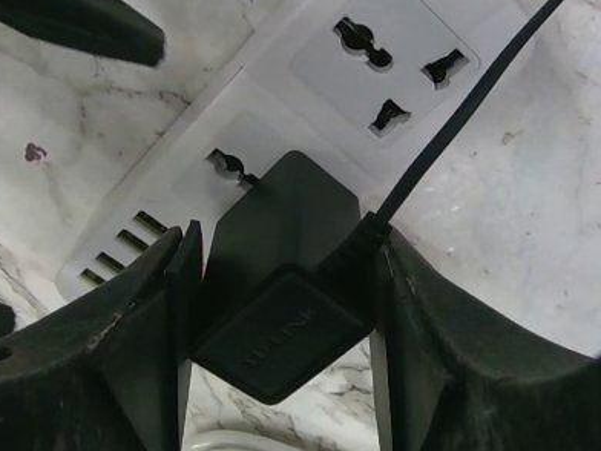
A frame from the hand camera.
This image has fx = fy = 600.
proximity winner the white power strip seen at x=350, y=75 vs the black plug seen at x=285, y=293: The black plug.
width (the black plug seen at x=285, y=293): 5.2 cm.
